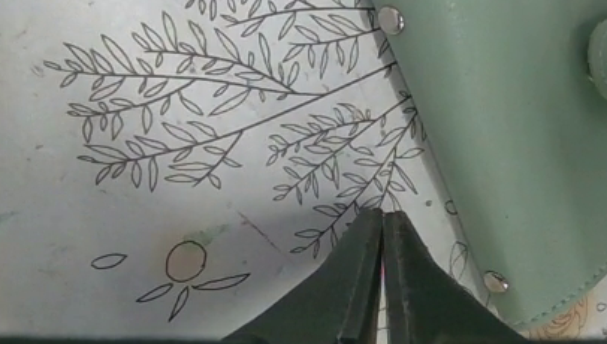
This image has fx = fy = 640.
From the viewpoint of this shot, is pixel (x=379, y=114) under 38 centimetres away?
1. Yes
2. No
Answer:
1
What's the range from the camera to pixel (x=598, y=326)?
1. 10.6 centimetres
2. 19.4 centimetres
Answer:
2
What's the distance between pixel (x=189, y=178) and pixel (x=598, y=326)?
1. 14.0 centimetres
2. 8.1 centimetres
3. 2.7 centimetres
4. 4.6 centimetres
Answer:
1
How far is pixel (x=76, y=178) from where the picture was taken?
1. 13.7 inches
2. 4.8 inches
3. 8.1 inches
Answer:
2
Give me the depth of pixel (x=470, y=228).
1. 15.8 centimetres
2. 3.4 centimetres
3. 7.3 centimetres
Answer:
1
